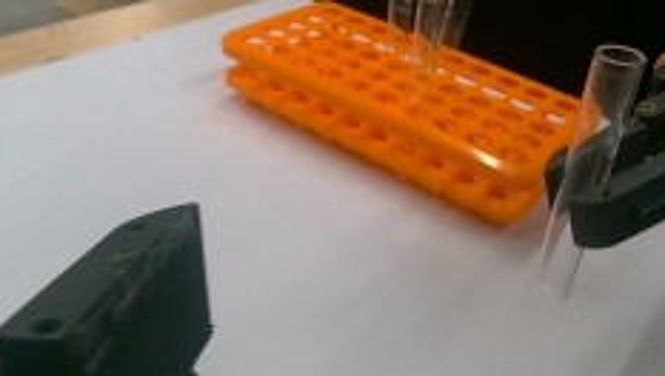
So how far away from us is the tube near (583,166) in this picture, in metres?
0.195 m
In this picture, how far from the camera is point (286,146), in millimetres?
423 mm
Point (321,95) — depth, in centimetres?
40.3 cm
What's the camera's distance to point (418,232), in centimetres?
36.1 cm
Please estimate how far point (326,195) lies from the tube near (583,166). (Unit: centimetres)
20.6 cm
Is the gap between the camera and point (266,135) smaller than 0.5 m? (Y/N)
Y
